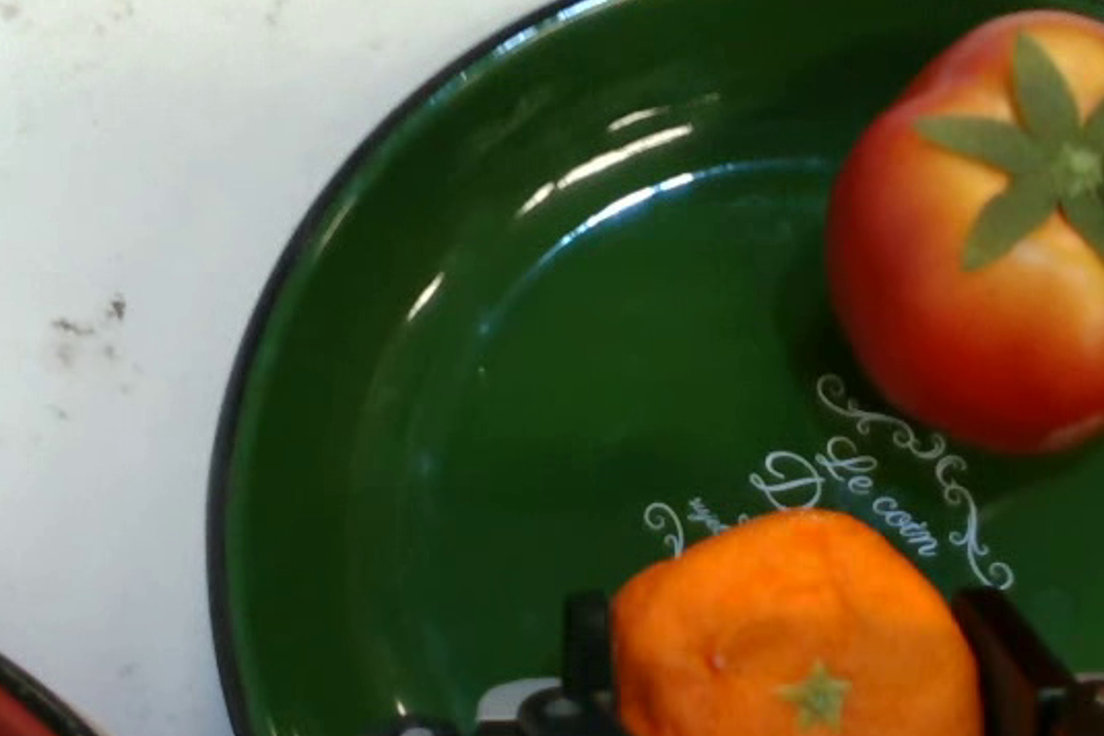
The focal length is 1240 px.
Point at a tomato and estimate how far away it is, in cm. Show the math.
Position in the image: (1034, 349)
Endpoints: (1021, 13), (1021, 450)
Apparent size = 450 - 13 = 437 px
Physical size: about 7.5 cm
Distance = focal length * physical size / apparent size = 1240 * 7.5 / 437 = 21.3 cm
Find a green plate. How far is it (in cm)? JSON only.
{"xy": [543, 353], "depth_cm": 26.4}
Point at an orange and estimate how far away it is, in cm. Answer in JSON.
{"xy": [791, 662], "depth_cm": 16.4}
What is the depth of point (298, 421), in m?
0.242
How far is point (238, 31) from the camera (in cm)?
29.4
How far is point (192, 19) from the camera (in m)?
0.296
